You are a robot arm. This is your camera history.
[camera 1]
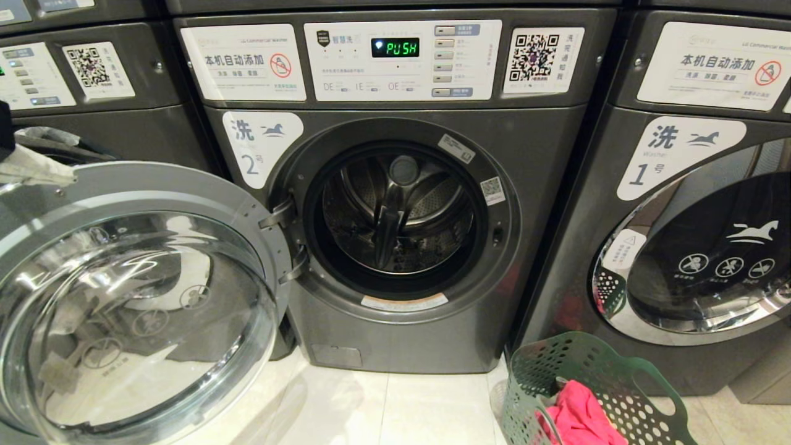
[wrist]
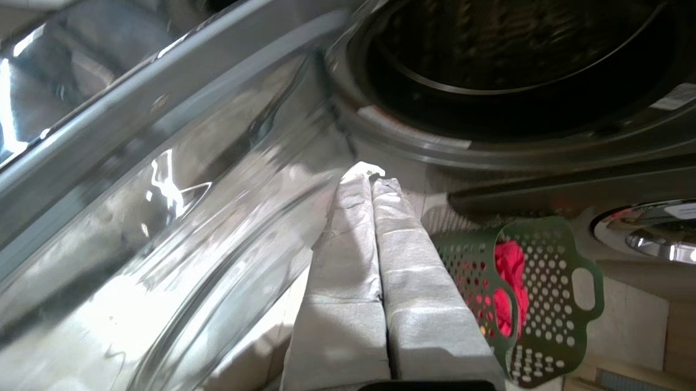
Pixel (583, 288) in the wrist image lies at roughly thirty-nine inches from the camera.
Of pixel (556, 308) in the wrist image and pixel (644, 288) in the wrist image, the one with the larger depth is pixel (644, 288) in the wrist image.
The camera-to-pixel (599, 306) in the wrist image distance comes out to thirty-seven inches.
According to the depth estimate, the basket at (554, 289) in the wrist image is forty-one inches from the camera.
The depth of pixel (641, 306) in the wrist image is sixty-two inches.
